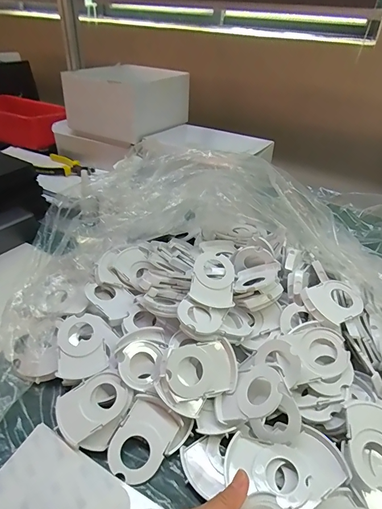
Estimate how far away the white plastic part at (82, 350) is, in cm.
41.5
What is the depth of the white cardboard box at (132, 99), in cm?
84.5
